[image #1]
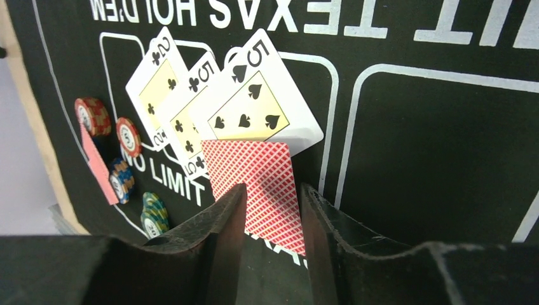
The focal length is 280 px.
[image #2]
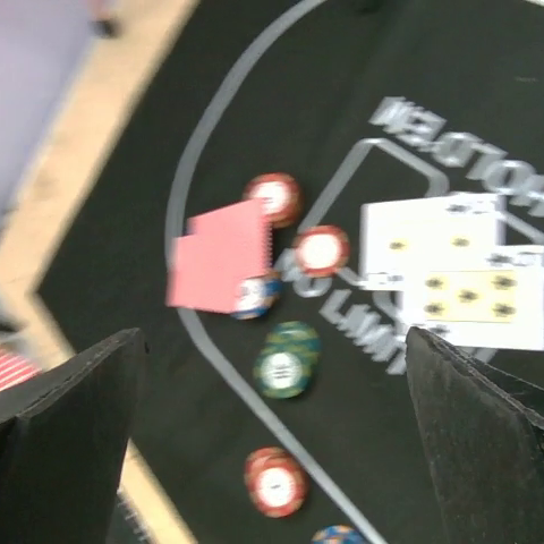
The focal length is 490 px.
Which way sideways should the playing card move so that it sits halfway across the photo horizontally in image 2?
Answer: left
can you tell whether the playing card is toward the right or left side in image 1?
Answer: left
